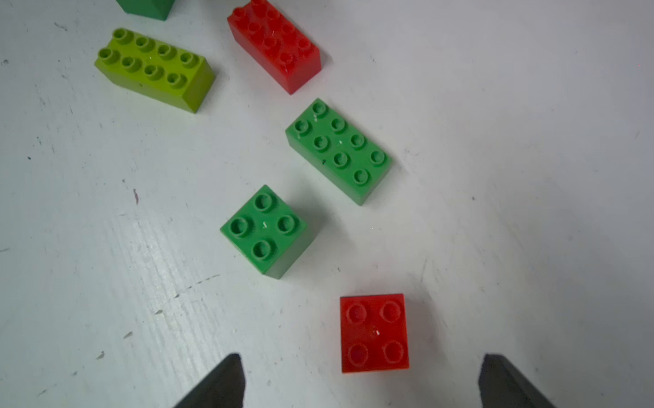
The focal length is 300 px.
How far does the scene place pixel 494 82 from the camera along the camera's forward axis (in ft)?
0.730

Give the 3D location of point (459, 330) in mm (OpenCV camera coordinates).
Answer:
(81, 72, 177)

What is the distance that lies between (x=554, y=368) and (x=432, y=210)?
113 mm

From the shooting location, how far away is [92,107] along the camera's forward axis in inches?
9.00

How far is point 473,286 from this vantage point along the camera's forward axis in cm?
18.3

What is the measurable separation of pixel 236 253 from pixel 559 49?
29.1 centimetres

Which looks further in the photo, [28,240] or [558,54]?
[558,54]

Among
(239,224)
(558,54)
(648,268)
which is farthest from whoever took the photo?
(558,54)

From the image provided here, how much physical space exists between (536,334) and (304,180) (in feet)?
0.566

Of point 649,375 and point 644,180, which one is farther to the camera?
point 644,180

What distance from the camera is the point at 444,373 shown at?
171mm

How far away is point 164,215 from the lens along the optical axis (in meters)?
0.204

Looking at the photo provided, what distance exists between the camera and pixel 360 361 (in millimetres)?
141

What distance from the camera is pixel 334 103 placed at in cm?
22.3

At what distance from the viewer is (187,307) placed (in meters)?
0.189

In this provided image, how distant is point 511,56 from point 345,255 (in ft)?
0.659

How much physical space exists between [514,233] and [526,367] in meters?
0.076

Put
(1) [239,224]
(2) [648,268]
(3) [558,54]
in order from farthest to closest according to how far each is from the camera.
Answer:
1. (3) [558,54]
2. (2) [648,268]
3. (1) [239,224]

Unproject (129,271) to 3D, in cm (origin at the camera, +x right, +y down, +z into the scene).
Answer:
(-11.7, 3.8, 19.6)

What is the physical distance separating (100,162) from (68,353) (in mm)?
107

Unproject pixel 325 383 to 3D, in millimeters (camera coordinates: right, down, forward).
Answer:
(0, 95, 174)

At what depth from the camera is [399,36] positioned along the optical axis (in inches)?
9.33
